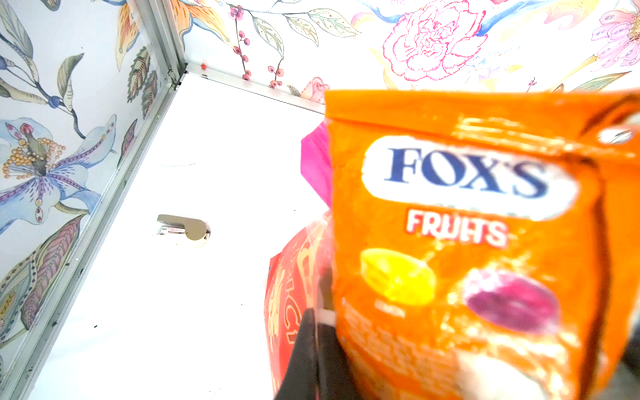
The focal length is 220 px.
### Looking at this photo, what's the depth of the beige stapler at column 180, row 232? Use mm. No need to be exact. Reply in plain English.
Its depth is about 294 mm.

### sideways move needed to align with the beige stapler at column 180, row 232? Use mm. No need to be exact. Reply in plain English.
Something like 179 mm left.

